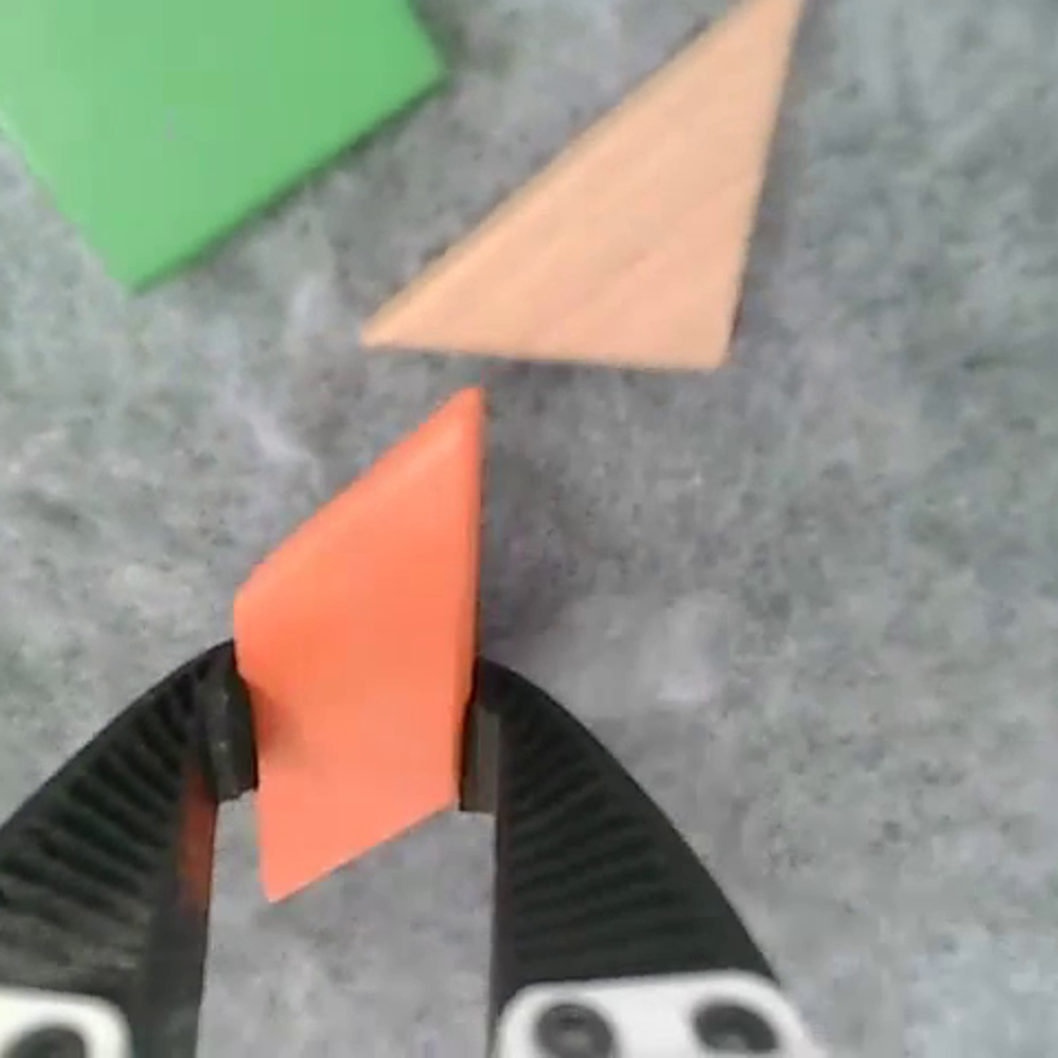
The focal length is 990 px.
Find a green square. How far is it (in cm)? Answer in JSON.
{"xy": [181, 102], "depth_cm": 9.6}
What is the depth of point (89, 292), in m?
0.112
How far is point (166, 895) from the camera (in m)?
0.087
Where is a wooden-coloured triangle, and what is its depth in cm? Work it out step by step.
Location: (620, 239)
Opposite edges: (565, 150), (731, 342)
Span in the image = √((731 - 565)² + (342 - 150)²) = 254 px
Actual span ≈ 2.7 cm
Depth = focal length × actual span / span in the image = 990 × 2.7 / 254 = 10.5 cm
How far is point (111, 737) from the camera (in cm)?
10.6
